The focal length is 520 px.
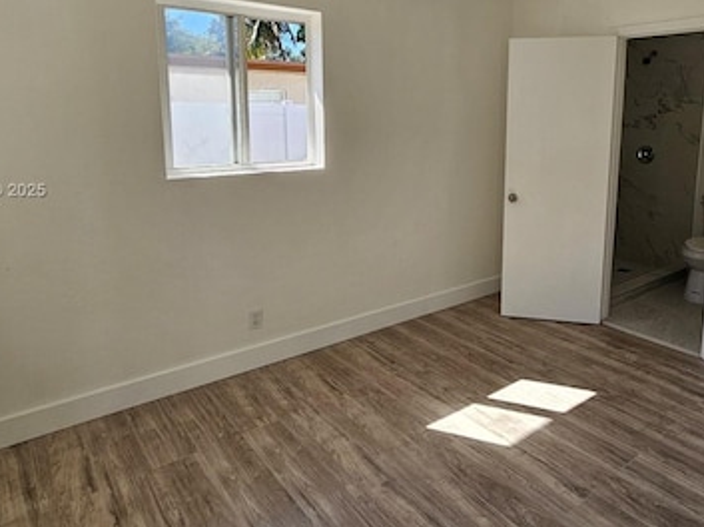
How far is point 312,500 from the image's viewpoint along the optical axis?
7.11 feet

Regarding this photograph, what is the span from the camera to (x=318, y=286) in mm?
3308

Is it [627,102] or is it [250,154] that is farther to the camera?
[627,102]

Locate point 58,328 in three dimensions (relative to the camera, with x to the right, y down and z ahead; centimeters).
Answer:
(-126, 26, 260)

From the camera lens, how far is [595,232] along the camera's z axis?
334 centimetres

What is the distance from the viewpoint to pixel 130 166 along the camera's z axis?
2.57m

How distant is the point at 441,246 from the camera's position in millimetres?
3802

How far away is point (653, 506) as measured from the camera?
1.95m

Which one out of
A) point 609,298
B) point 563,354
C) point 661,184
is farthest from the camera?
point 661,184

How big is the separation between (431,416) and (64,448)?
63.1 inches

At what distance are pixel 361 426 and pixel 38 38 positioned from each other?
217cm

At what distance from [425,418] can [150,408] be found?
1.34 metres

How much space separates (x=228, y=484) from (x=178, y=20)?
2138 mm

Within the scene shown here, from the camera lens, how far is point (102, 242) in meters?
2.60

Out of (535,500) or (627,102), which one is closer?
(535,500)

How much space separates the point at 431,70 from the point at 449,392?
204cm

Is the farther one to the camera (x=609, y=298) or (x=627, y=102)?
(x=627, y=102)

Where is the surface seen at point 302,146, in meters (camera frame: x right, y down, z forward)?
(-0.27, -0.71, 3.13)

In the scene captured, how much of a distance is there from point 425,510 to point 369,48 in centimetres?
245

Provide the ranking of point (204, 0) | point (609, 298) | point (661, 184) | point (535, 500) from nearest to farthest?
point (535, 500) → point (204, 0) → point (609, 298) → point (661, 184)

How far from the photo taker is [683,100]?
4.11 m

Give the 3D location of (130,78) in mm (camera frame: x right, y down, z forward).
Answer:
(-984, -858, 2467)

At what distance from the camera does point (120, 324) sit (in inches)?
108
